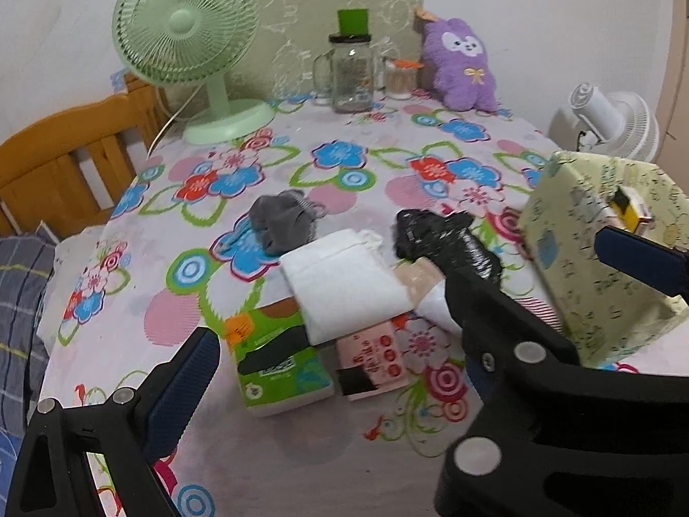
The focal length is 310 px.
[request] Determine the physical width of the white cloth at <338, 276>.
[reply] The white cloth at <338, 276>: about 6.6 cm.
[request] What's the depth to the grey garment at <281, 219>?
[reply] Depth: 25.4 cm.
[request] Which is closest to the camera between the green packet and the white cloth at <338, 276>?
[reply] The nearer one is the green packet.
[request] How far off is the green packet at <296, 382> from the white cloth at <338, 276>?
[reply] They're about 7.6 cm apart.
